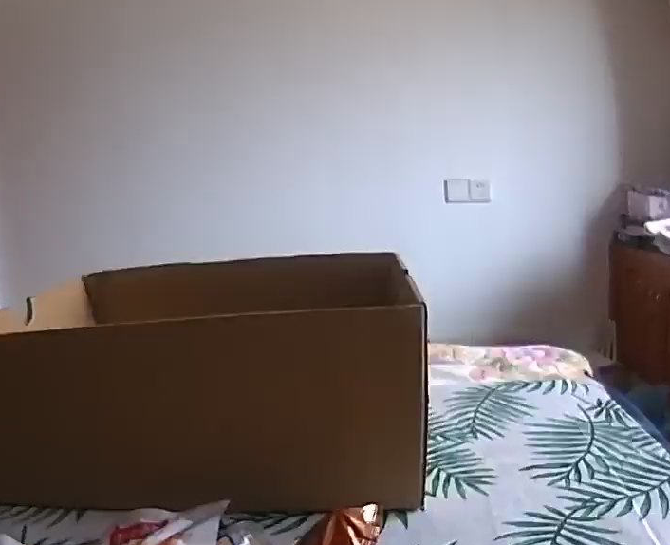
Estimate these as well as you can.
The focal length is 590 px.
Is it the point at <9, 157> or the point at <352, 337> that's closer to the camera?
Answer:
The point at <352, 337>
is the camera less than 20 centimeters away from the open cardboard box at <200, 411>
Answer:
No
How far is the point at <11, 404> from me, looking through this camera?
Answer:
Roughly 31.1 centimeters
Is the point at <360, 535> further back in the scene than the point at <458, 320>?
Answer:
No
Report the depth difference of the point at <34, 154> with respect to the point at <76, 444>.
Answer:
Roughly 178.8 centimeters
Please compute the straight-line distance between the point at <11, 404> and the open cardboard box at <200, 411>.
Answer:
Roughly 12.3 centimeters
